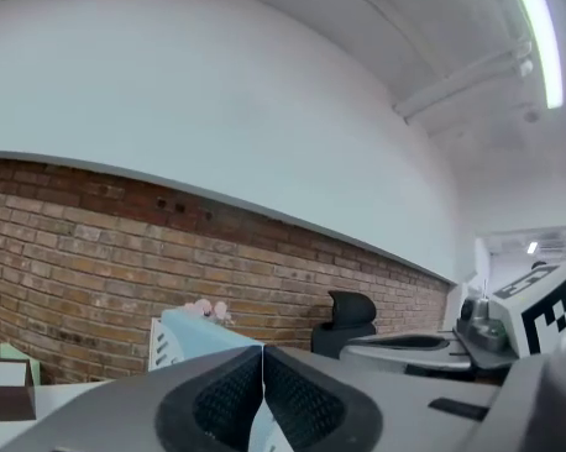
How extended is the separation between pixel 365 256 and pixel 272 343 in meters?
0.791

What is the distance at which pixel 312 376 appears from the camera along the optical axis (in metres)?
0.064

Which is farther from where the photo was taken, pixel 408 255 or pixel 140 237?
pixel 408 255

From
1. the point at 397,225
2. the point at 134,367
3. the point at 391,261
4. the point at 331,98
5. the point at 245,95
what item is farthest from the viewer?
the point at 391,261

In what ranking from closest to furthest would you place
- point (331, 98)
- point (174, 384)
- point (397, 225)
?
point (174, 384) < point (331, 98) < point (397, 225)

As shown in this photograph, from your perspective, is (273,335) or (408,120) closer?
(273,335)

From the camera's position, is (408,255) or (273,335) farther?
(408,255)

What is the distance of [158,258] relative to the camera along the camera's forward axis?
1.949 feet

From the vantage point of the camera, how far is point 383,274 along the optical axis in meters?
1.253

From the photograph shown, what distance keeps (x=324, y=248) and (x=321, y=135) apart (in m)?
0.590

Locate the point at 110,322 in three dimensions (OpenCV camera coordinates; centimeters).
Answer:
(-62.6, 33.8, 44.8)

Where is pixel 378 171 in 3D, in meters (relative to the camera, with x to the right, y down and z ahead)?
(0.615, -0.362, 1.158)

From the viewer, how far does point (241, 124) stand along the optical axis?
0.715m

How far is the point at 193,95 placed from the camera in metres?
0.632

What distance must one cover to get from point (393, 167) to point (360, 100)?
0.531 metres

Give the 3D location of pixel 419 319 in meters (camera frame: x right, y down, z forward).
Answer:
(1.401, 0.870, 1.536)

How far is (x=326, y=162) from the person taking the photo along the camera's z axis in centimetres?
91.6

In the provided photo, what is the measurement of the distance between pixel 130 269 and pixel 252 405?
0.710 metres

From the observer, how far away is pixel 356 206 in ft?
3.205

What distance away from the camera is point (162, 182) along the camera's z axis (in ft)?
1.863

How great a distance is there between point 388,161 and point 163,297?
61.34 inches

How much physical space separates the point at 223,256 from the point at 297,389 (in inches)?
27.77

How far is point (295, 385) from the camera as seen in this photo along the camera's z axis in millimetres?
66
